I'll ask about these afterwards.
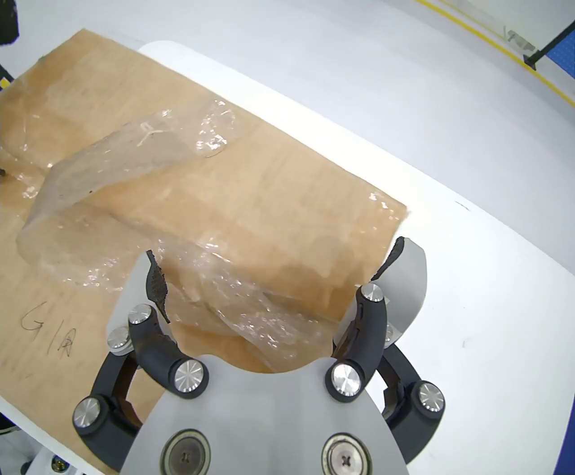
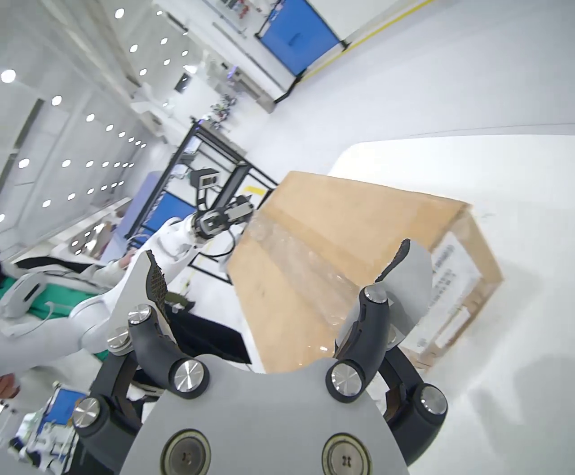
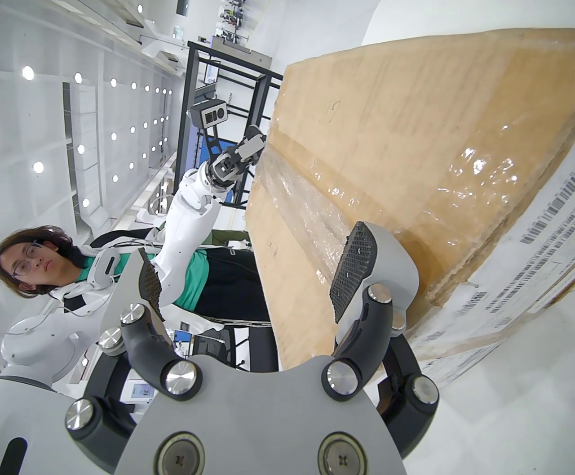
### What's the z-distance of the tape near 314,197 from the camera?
18.2 centimetres

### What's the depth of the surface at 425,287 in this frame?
8.8 centimetres

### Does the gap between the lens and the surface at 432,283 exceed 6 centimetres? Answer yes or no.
Yes

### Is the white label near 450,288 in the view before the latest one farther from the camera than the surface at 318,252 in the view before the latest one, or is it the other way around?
The surface at 318,252 in the view before the latest one

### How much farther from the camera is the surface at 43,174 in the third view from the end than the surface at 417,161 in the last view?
3.3 centimetres

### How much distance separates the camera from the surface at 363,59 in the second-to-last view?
243.2 centimetres

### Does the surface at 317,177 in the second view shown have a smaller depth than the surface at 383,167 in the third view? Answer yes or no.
No

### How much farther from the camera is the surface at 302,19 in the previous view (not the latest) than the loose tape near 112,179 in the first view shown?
273.3 centimetres

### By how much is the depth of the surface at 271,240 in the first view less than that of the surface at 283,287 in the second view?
15.1 centimetres

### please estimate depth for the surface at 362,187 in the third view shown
13.3 centimetres

